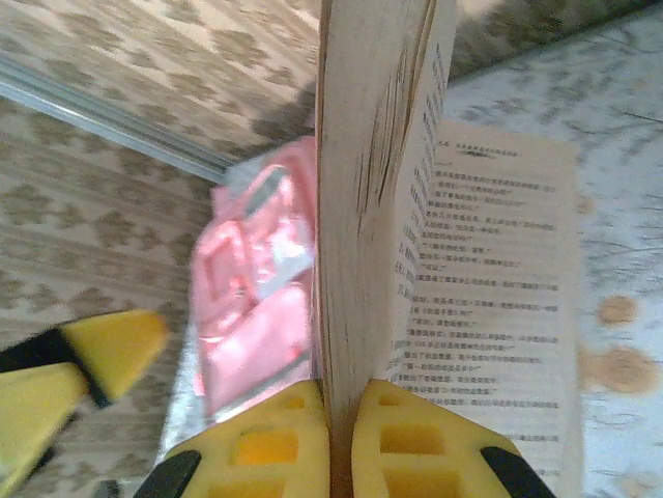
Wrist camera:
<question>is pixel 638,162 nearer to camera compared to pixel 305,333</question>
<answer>Yes.</answer>
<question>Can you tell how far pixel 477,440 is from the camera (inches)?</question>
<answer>The depth is 2.6 inches.</answer>
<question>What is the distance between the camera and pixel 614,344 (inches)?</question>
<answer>Looks like 10.5 inches.</answer>
